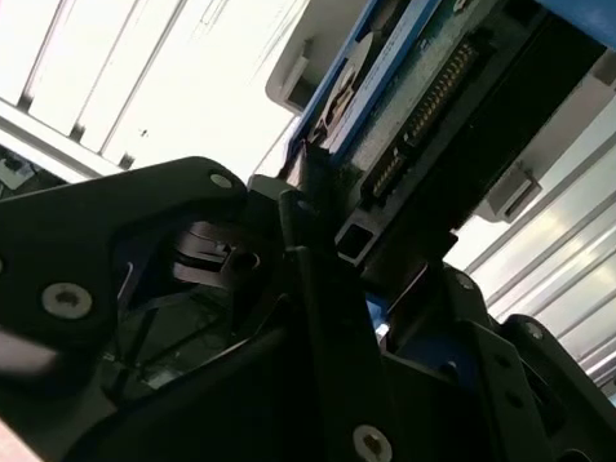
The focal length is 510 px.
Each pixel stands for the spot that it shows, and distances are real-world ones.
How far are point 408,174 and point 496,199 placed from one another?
281 mm

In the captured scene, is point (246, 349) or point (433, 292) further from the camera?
point (433, 292)

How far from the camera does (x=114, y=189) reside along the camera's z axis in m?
0.096

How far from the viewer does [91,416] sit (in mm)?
68

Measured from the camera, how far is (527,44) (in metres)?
0.097

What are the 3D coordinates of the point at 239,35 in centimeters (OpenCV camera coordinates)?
(-4.5, -13.0, 33.8)

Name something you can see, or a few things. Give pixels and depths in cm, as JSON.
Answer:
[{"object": "disk", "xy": [453, 90], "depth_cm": 10.6}]

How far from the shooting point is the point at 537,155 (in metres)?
0.363

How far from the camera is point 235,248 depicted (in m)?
0.113

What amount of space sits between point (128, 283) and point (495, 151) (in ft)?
0.260

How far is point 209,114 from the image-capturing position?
369 mm

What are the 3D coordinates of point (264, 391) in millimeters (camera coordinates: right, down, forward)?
(-6, 24, 76)

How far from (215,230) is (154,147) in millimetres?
300

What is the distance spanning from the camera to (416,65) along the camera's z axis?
0.417ft

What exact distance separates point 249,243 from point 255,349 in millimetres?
35

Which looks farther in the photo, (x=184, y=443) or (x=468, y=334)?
(x=468, y=334)

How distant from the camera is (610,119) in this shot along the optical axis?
0.355m

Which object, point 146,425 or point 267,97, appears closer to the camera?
point 146,425
